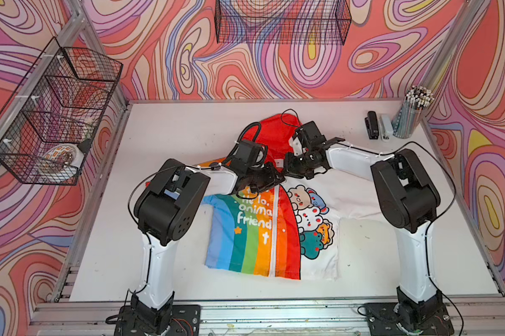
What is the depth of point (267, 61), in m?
1.133
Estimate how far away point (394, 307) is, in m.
0.761
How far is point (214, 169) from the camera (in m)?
0.698
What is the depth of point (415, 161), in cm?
59.0
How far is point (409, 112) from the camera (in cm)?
102.2
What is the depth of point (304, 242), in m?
0.863
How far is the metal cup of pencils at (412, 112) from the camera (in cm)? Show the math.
Actual span ≈ 19.8 cm
Edges: (402, 139), (422, 86)
Span in the image = √((422 − 402)² + (139 − 86)²) = 57 px
Focal length ≈ 310 px
Distance from the camera = focal length × actual span ÷ span in the image = 310 × 19.8 ÷ 57 = 107.7 cm
